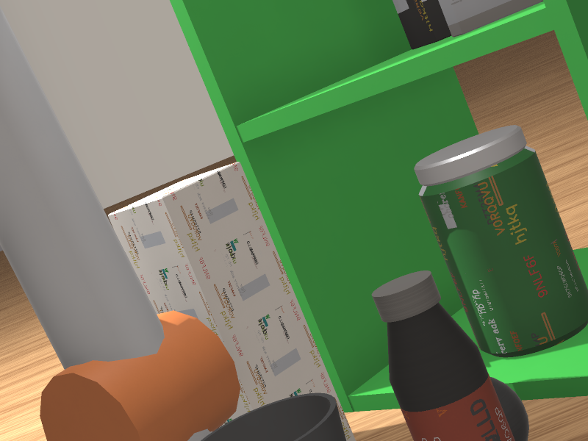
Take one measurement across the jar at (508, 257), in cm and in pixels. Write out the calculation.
Physical size ≈ 15.4 cm
Edge pixels: (464, 140), (543, 349)
Size in the image = √((543 − 464)² + (349 − 140)²) = 223 px
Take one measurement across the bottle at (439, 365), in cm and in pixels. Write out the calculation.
Physical size ≈ 4.4 cm
Edge pixels: (391, 385), (478, 350)
Size in the image = √((478 − 391)² + (385 − 350)²) = 94 px
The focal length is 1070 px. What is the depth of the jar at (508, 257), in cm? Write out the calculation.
Distance from the camera = focal length × physical size / size in the image = 1070 × 15.4 / 223 = 73.9 cm
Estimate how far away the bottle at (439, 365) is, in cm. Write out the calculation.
Distance from the camera = focal length × physical size / size in the image = 1070 × 4.4 / 94 = 50.1 cm
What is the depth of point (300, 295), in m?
0.789
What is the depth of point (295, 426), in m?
0.563
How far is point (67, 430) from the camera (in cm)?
62.6
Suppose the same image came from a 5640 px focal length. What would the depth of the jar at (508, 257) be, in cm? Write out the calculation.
Distance from the camera = focal length × physical size / size in the image = 5640 × 15.4 / 223 = 389.5 cm
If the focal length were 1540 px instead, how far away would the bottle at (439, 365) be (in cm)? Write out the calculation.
Distance from the camera = focal length × physical size / size in the image = 1540 × 4.4 / 94 = 72.1 cm
